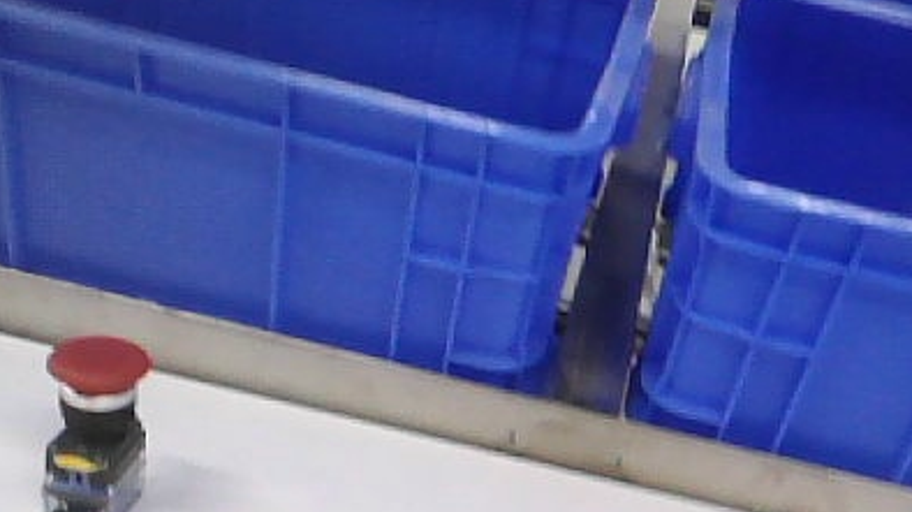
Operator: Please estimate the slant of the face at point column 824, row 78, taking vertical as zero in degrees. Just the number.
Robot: 7
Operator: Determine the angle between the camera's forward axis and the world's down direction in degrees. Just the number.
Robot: 66
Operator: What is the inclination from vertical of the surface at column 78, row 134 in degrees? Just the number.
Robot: 10
